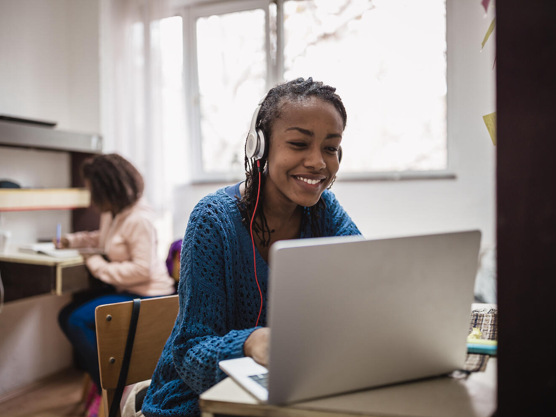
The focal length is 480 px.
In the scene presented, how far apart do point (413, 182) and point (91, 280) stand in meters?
1.91

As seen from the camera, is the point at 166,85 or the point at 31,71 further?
the point at 166,85

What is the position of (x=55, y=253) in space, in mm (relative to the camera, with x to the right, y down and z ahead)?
(-1079, 218, 2350)

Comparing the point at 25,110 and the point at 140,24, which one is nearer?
the point at 25,110

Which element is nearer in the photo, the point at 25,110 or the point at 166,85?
the point at 25,110

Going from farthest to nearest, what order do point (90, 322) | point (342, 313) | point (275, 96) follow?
point (90, 322) > point (275, 96) > point (342, 313)

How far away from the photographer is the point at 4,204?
2369 millimetres

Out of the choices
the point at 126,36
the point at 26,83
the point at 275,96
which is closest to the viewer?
the point at 275,96

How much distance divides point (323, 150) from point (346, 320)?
526 mm

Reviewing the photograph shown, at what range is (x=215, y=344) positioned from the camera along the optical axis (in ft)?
2.60

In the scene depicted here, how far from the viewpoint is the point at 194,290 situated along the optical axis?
0.90 m

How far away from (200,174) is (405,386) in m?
2.87

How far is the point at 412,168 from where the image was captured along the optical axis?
3.02 metres

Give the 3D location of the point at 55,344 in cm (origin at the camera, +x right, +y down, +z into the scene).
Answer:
(-134, 82, 290)

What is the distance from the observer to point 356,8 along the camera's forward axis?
9.96 ft

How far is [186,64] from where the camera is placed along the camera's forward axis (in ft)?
11.1

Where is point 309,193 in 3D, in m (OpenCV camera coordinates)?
(0.07, -0.03, 1.08)

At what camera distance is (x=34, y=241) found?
280 centimetres

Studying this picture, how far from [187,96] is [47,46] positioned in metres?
0.90

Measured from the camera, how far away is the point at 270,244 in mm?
1135

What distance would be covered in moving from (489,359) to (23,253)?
89.0 inches

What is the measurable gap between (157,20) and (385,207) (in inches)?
75.7

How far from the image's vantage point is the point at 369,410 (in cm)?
61
